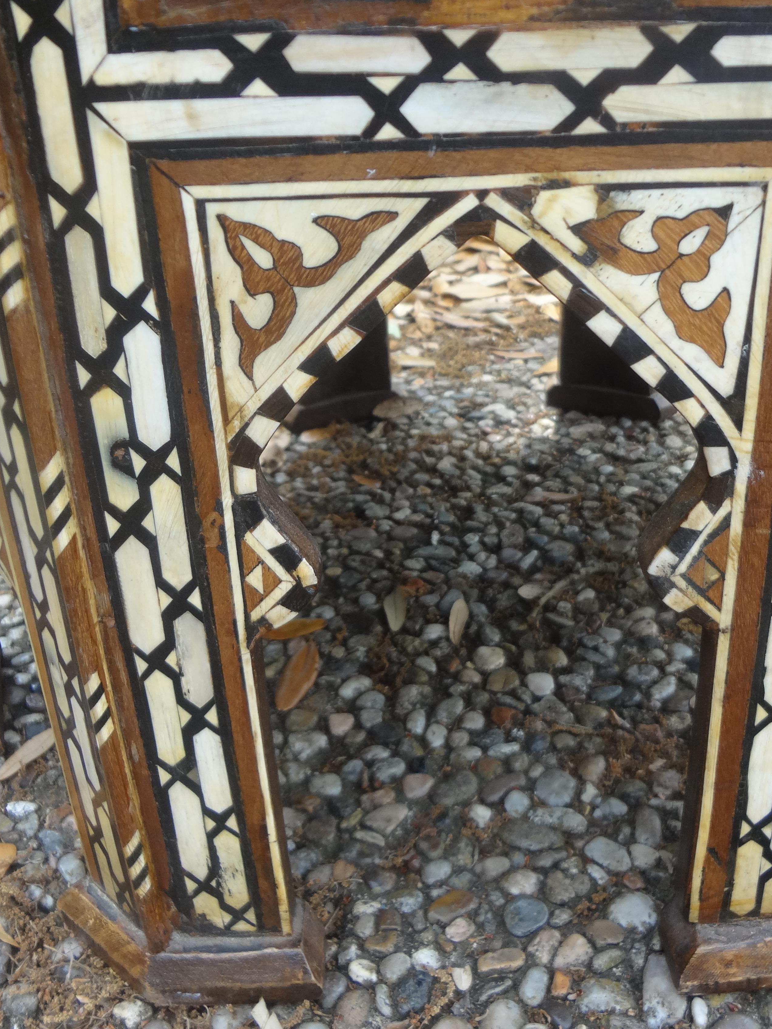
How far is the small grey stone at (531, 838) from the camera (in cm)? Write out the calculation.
Edge pixels: (500, 828), (562, 846)
True span ≈ 2.1 cm
Apparent span = sqrt((562 - 500)^2 + (846 - 828)^2) = 65 px
Focal length ≈ 1020 px
Distance = focal length * true span / apparent span = 1020 * 2.1 / 65 = 33.0 cm
